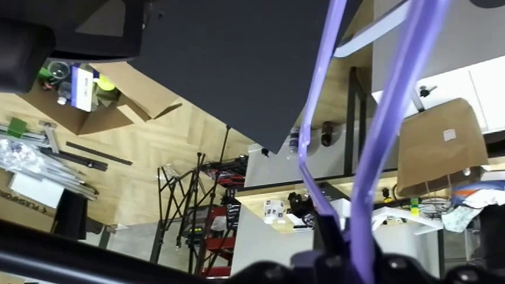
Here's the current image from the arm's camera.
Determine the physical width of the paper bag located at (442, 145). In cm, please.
Roughly 28 centimetres.
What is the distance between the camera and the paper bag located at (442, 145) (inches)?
About 57 inches.
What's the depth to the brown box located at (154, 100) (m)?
Depth: 2.02 metres.
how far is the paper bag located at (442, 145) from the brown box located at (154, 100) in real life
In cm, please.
Around 129 centimetres, point to point.
